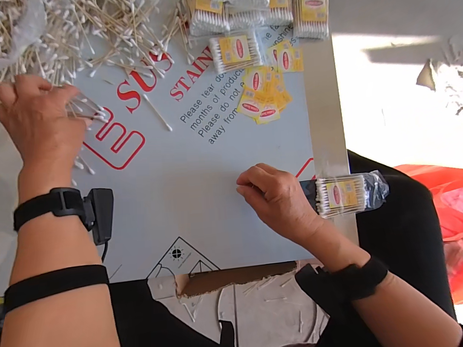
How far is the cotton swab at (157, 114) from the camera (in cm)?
37.1
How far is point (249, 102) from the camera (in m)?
0.374
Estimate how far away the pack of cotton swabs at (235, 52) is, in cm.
37.0
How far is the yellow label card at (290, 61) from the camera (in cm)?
38.2
